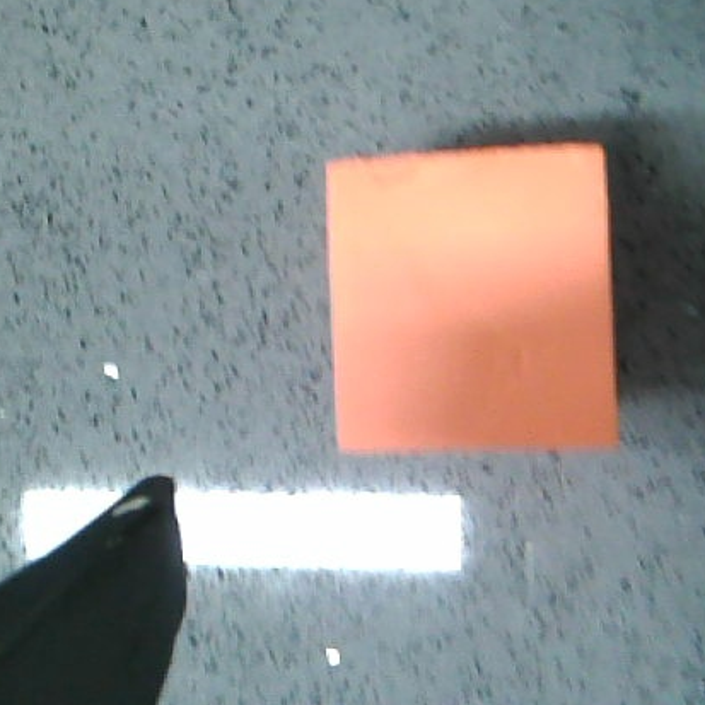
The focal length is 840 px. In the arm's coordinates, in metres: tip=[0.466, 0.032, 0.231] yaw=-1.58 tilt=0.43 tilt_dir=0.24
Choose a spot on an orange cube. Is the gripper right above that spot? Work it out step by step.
Orange cube: pixel (473, 330)
Where the gripper would land: (502, 470)
Error right in the image: about -0.005 m
Error up in the image: about 0.030 m
Image right, in the arm's axes = (cos(yaw), sin(yaw)) = (cos(-1.58), sin(-1.58)) = (-0.009, -1.000)
Image up, in the arm's axes = (-sin(yaw), cos(yaw)) = (1.000, -0.009)
Move = error right * image right + error up * image up = -0.005 * (-0.009, -1.000) + 0.030 * (1.000, -0.009) = (0.030, 0.005) m
New position = tip + move = (0.466, 0.032) + (0.030, 0.005) = (0.496, 0.037) m
Length of the move = sqrt(0.030^2 + 0.005^2) = 0.030 m
Lined up (within 0.02 m)? 0.030 >= 0.02, so no
